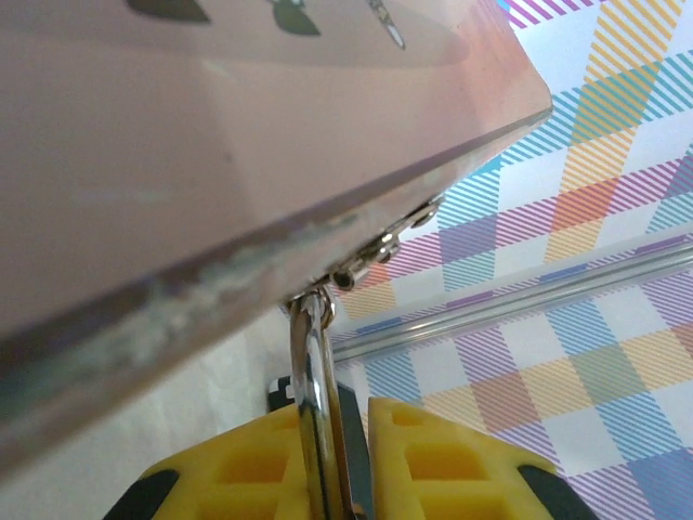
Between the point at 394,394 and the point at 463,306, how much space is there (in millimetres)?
210

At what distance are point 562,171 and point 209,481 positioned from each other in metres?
0.618

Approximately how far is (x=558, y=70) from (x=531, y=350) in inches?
19.42

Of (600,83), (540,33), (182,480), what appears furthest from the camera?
(600,83)

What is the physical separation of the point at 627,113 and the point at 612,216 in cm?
21.1

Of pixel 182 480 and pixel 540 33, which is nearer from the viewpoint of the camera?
pixel 182 480

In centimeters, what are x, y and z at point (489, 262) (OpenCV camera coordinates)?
(25.1, 0.2, 71.0)

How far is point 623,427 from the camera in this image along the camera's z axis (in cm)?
66.0

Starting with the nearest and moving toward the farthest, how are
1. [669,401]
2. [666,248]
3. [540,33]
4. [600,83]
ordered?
1. [540,33]
2. [600,83]
3. [669,401]
4. [666,248]

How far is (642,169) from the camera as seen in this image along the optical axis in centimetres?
59.1

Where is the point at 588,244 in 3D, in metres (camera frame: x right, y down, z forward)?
(0.424, -0.029, 0.721)

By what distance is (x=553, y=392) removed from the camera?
0.714m

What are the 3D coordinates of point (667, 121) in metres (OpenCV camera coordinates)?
(0.412, -0.176, 0.529)

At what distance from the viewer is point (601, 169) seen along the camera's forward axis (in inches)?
22.81

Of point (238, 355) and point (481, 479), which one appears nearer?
point (481, 479)

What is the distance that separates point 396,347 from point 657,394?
427 mm

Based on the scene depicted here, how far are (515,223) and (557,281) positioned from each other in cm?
22.3

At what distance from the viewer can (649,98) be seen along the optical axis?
49.5 cm

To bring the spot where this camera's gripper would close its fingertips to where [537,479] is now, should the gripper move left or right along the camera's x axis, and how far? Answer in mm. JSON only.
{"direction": "right", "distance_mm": 27}

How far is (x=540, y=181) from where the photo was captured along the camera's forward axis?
57.6 centimetres

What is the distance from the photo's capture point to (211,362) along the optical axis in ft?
1.171

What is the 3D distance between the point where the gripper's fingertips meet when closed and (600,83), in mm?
527

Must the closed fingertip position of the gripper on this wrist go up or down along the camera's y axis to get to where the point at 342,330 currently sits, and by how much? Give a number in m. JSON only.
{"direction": "down", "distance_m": 0.094}

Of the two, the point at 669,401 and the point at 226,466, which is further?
the point at 669,401

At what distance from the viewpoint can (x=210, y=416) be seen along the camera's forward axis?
1.076 feet

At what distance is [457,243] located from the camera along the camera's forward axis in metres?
0.653

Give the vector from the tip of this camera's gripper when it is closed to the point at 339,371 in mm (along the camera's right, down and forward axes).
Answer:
(-2, 178, 734)
